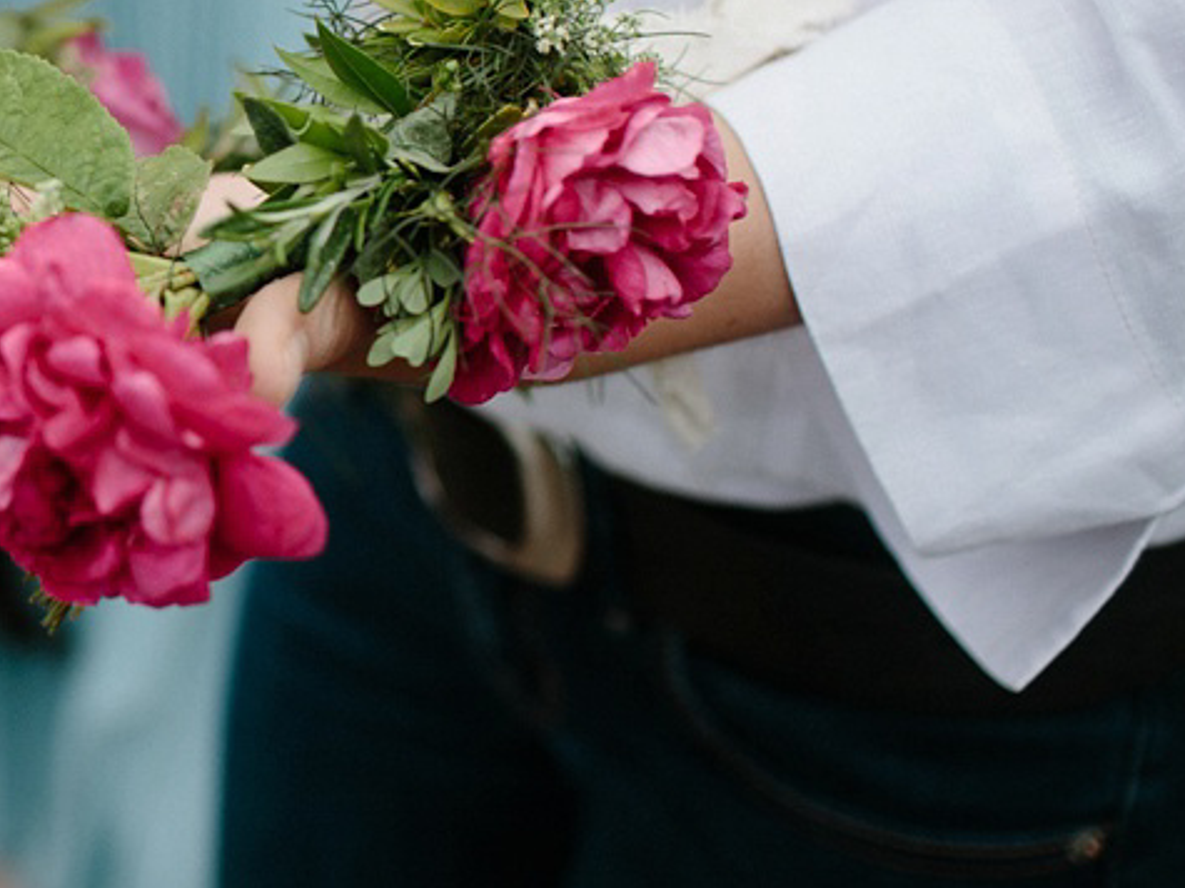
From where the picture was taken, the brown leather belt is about 69 cm away.
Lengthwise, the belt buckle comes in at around 7 cm.
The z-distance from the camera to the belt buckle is 73 cm.
